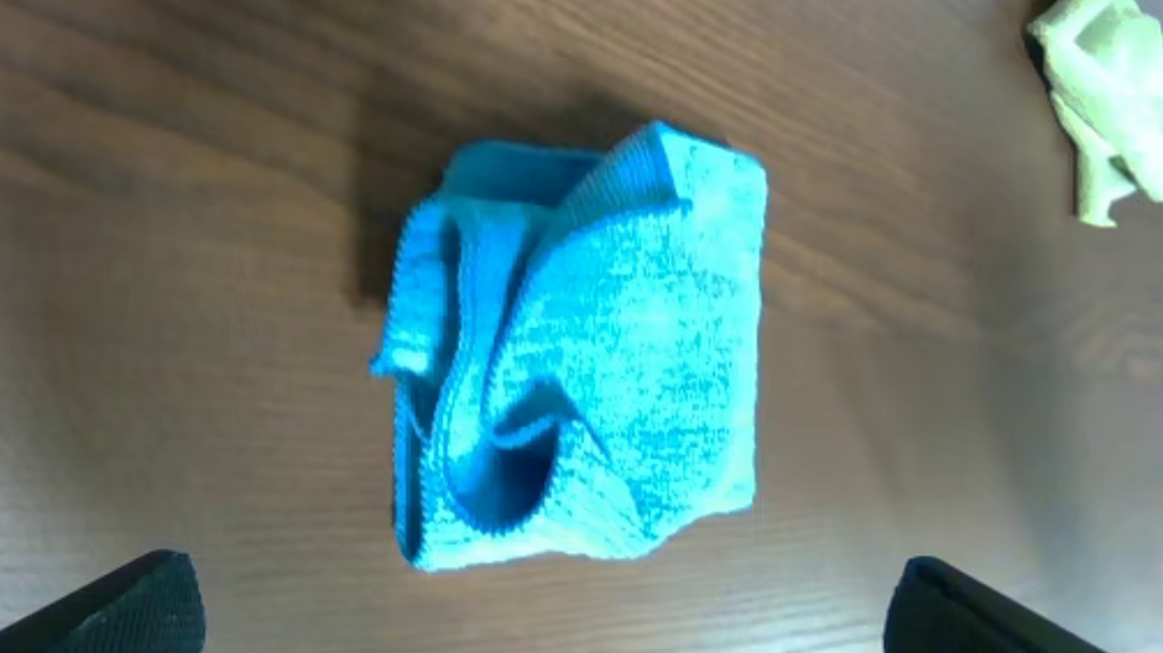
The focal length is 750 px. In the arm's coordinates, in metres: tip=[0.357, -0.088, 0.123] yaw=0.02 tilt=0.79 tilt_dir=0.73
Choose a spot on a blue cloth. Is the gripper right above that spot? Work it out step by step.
Blue cloth: pixel (568, 356)
Going straight down, the gripper lands at: (229, 457)
Gap right in the picture ≈ 0.078 m
Gap up in the picture ≈ 0.028 m
Picture right, in the arm's axes = (cos(yaw), sin(yaw)) = (cos(0.02), sin(0.02)) = (1.000, 0.020)
Picture up, in the arm's axes = (-sin(yaw), cos(yaw)) = (-0.020, 1.000)
Move = gap right * picture right + gap up * picture up = 0.078 * (1.000, 0.020) + 0.028 * (-0.020, 1.000) = (0.077, 0.030) m
Target = tip + move = (0.357, -0.088) + (0.077, 0.030) = (0.434, -0.058) m
Distance to move = sqrt(0.077^2 + 0.030^2) = 0.083 m
Lined up (within 0.02 m)? 0.083 >= 0.02, so no
